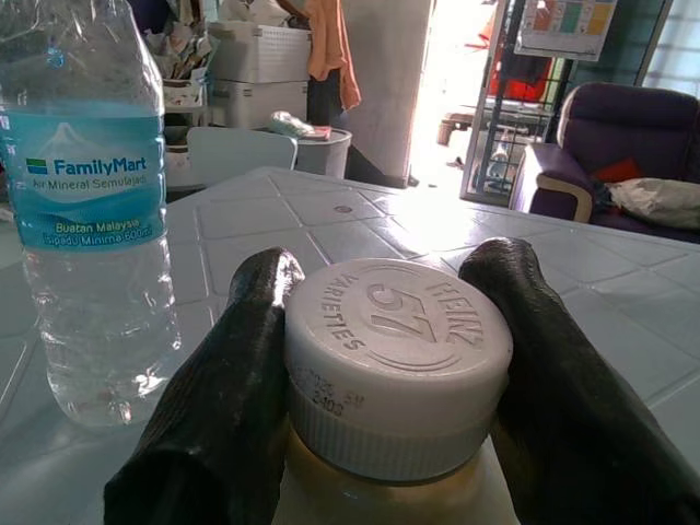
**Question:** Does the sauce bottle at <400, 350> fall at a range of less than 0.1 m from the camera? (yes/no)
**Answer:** yes

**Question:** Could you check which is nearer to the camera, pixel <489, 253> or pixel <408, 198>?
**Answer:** pixel <489, 253>

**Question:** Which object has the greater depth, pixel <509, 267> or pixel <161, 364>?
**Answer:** pixel <161, 364>

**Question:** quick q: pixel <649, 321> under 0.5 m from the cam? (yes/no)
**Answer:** yes

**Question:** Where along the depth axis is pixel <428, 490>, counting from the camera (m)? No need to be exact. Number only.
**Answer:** 0.07

